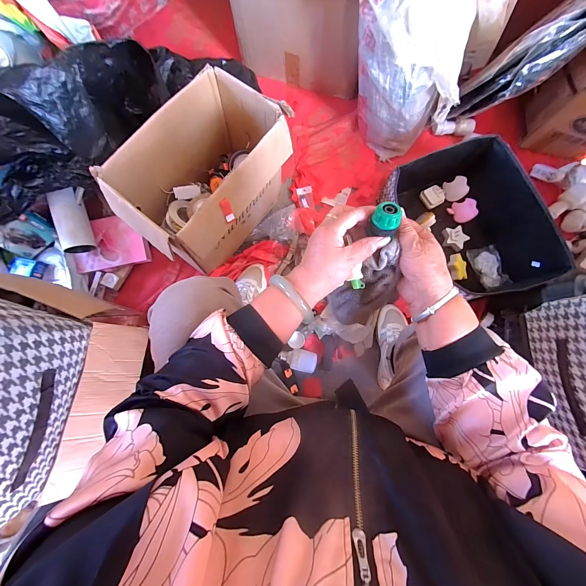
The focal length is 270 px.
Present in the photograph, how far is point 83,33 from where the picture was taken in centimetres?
77.1

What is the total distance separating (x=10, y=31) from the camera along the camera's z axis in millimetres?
662

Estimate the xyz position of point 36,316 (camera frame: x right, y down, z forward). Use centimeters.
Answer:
(-34.6, 3.2, 36.8)

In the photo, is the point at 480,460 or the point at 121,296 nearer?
the point at 480,460

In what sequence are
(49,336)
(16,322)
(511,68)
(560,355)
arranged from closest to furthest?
1. (16,322)
2. (49,336)
3. (560,355)
4. (511,68)

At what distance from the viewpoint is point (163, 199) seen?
2.357ft

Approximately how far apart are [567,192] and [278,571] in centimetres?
123.3

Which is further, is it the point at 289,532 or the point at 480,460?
the point at 480,460

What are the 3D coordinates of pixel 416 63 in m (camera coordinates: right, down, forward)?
(0.293, -0.546, 0.647)

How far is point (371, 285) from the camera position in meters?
0.372

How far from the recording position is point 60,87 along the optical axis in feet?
1.872

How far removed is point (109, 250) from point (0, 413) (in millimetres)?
601

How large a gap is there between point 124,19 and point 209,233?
88.5 centimetres

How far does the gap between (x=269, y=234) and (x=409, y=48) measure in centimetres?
55.3

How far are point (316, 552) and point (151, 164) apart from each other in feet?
2.400

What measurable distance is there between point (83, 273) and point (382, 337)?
0.897 m

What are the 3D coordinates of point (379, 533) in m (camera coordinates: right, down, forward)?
(0.059, 0.163, 0.185)

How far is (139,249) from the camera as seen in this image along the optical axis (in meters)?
0.783

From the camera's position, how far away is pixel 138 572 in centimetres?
14.4

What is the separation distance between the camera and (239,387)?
0.308m

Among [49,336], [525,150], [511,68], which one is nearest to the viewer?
[49,336]

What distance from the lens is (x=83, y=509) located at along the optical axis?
0.178 metres

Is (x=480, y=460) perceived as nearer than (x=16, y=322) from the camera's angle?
Yes
